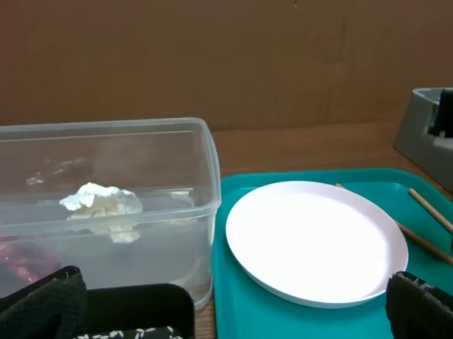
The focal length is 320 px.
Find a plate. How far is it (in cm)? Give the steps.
Pixel: (318, 244)
Endpoints: (227, 222), (406, 267)
Span in the image = sqrt((406 - 227)^2 + (267 - 222)^2) = 185 px
Real span: about 18.1 cm
Distance = focal length * real span / span in the image = 320 * 18.1 / 185 = 31.3 cm
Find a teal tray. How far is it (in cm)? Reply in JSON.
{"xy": [261, 320], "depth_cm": 26.6}
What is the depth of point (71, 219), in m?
0.220
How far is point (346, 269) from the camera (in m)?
0.309
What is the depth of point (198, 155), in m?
0.381
